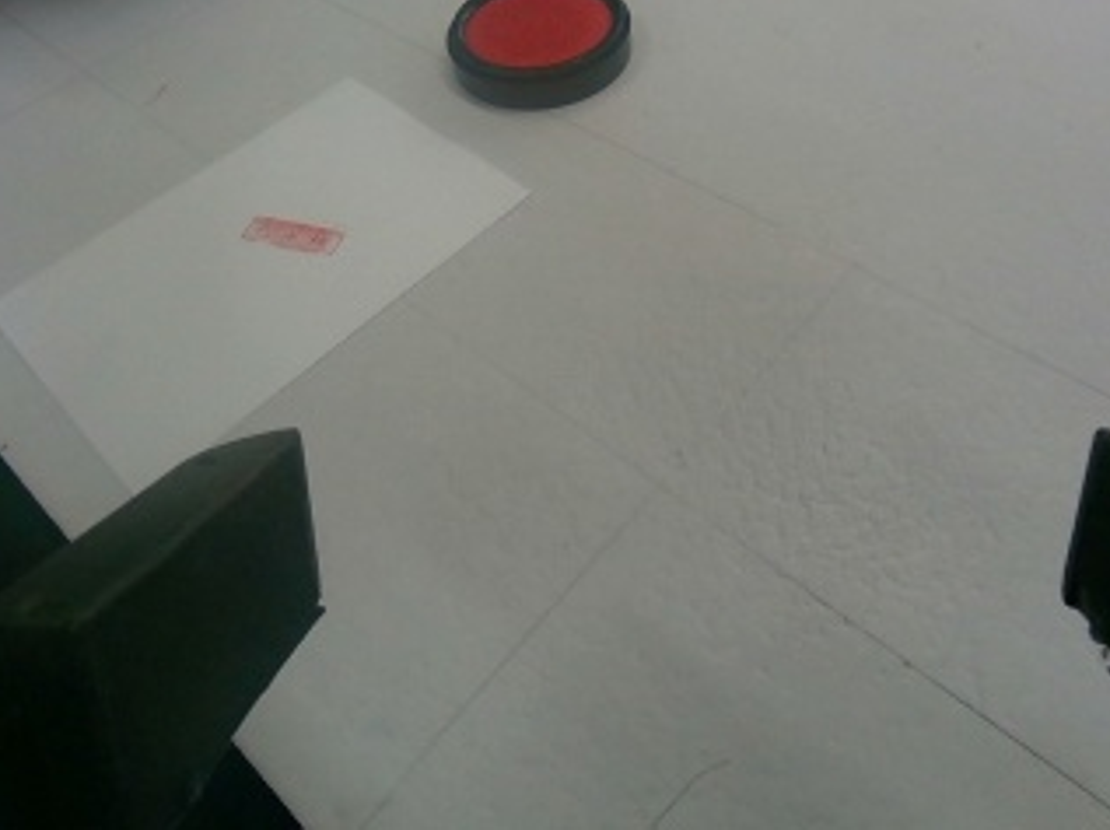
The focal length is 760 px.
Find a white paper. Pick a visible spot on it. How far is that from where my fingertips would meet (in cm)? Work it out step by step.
Where the fingertips would meet: pixel (678, 453), depth: about 11.2 cm
White paper: pixel (183, 313), depth: about 23.6 cm
Forward = object depth - fingertip depth = 23.6 - 11.2 = 12.4 cm
Right of the fingertips: about -14.4 cm
Down from the fingertips: about -3.6 cm
Distance = sqrt(forward^2 + right^2 + down^2) = sqrt(12.4^2 + (-14.4)^2 + (-3.6)^2) = 19.3 cm
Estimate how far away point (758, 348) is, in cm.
21.3
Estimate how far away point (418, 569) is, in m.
0.186
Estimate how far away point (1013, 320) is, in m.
0.212
